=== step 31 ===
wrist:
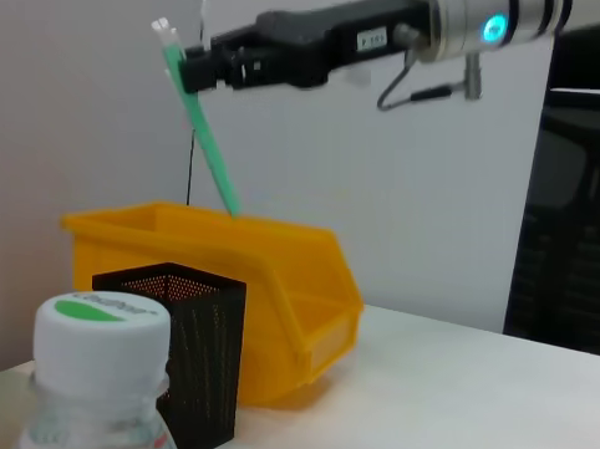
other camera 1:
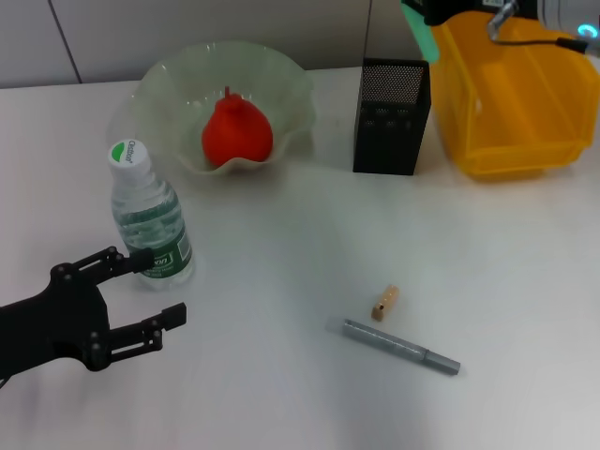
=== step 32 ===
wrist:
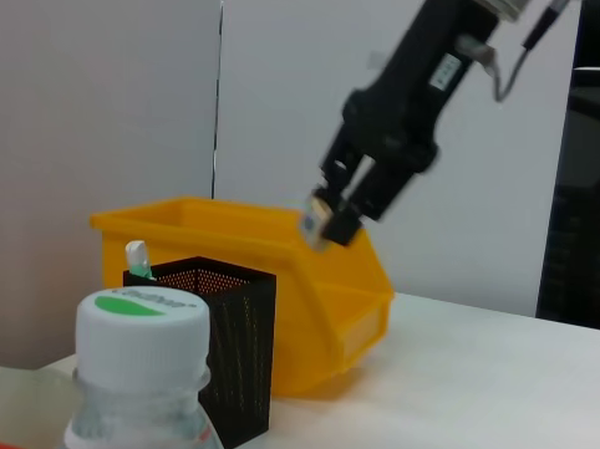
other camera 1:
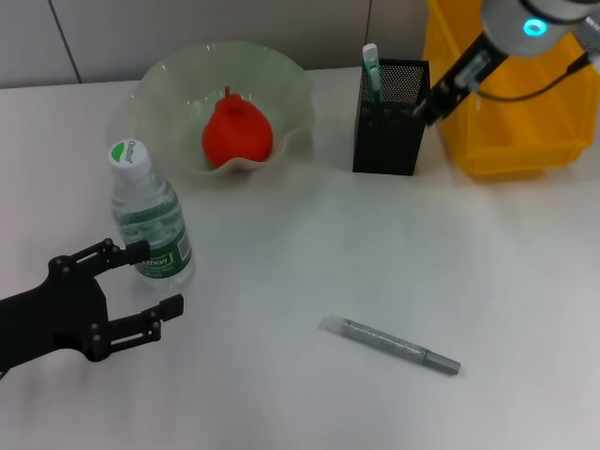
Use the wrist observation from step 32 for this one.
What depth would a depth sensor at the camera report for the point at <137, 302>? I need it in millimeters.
about 180 millimeters

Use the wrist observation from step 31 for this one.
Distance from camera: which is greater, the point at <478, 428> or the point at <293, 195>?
the point at <293, 195>

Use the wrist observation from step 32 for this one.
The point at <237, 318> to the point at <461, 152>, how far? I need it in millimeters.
about 485 millimeters

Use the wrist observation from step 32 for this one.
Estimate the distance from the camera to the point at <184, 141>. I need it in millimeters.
about 874 millimeters

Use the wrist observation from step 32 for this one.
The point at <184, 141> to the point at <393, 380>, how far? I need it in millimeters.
about 401 millimeters

